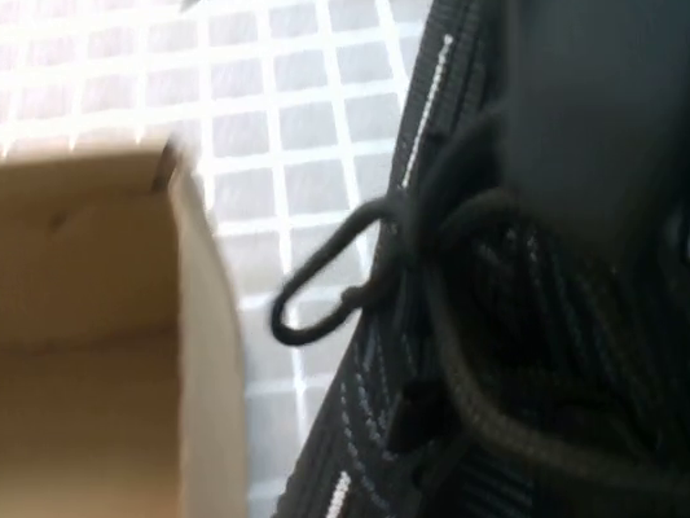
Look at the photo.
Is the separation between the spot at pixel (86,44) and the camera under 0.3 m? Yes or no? No
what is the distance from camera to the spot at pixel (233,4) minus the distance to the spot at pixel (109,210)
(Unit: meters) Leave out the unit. 0.24
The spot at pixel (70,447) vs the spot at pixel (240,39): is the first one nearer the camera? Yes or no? Yes
